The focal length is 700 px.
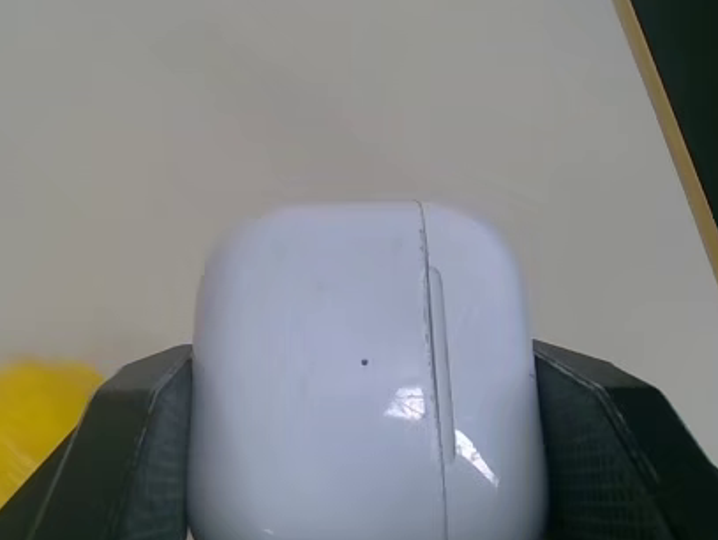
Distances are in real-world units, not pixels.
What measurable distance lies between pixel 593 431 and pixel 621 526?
1.0 cm

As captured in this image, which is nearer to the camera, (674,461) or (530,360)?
(674,461)

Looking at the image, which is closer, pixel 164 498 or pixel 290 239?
pixel 164 498

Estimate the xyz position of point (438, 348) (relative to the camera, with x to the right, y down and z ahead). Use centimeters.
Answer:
(1.0, 1.0, 8.8)

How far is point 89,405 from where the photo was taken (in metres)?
0.072

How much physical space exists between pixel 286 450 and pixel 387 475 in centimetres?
1.2

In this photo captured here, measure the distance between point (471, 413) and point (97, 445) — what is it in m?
0.043

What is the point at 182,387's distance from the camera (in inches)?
3.32

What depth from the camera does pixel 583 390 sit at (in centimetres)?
7.7

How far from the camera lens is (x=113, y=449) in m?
0.065

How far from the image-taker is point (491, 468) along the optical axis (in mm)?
81

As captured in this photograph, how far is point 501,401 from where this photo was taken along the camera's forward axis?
0.086 metres

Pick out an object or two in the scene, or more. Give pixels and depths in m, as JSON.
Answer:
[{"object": "white case", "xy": [362, 399], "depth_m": 0.085}]

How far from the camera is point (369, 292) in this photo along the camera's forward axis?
0.093 m

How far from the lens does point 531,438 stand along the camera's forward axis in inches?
3.37

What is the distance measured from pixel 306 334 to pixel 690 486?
4.6cm

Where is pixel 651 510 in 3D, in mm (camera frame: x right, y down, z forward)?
(26, 22, 63)
